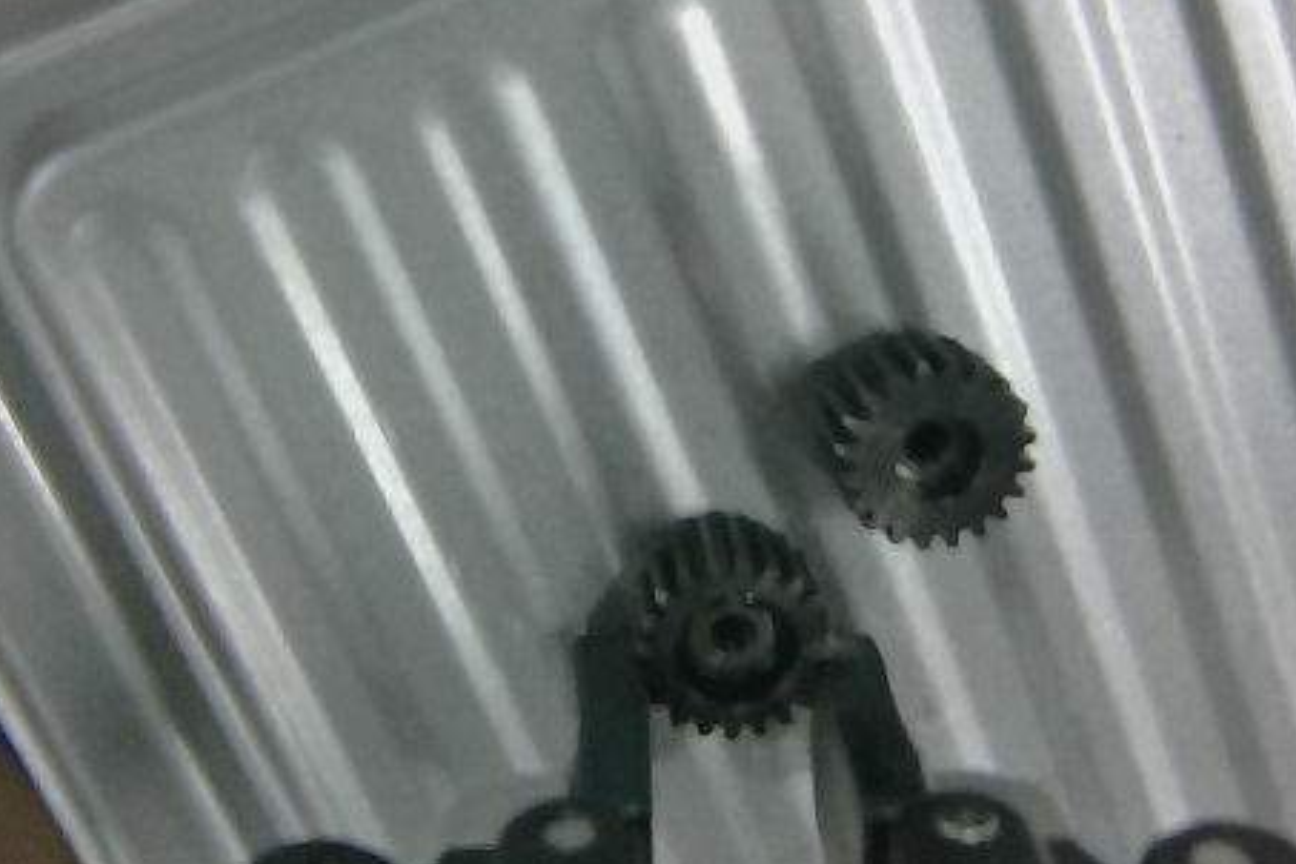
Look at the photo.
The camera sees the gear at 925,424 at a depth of 0.14 meters.
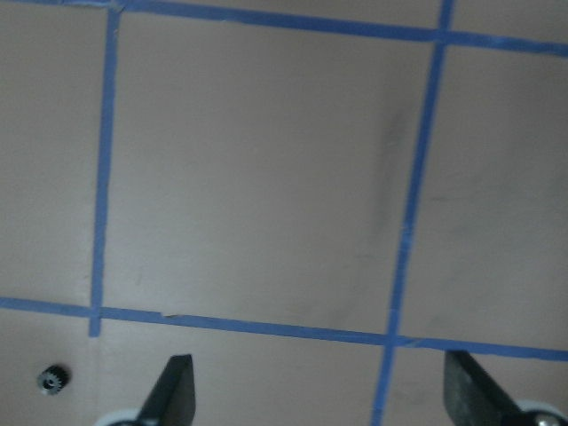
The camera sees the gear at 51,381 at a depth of 0.37 meters.
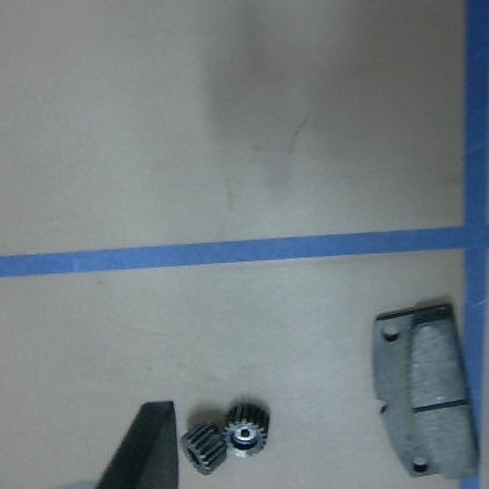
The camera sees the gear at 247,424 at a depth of 0.29 meters.
